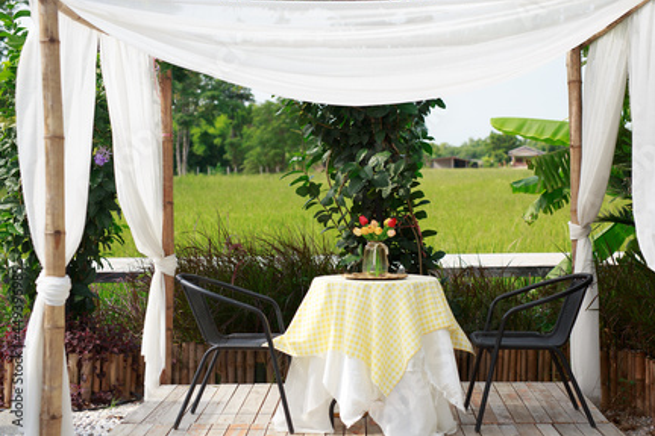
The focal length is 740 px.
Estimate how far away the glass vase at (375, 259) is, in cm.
385.4
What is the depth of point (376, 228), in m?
3.852
